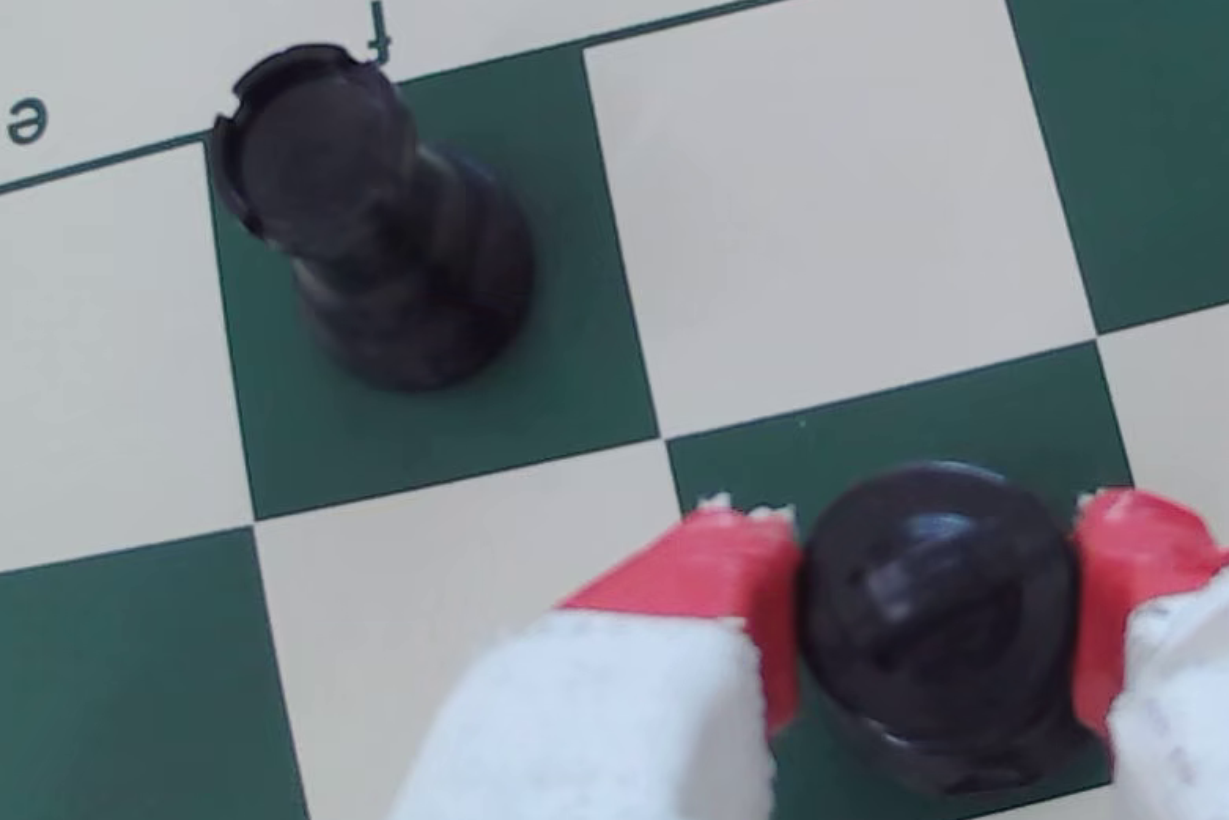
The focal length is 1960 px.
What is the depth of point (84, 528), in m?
0.16
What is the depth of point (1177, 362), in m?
0.16
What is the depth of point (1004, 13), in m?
0.17
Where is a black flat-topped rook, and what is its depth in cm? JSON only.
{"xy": [364, 222], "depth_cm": 14.0}
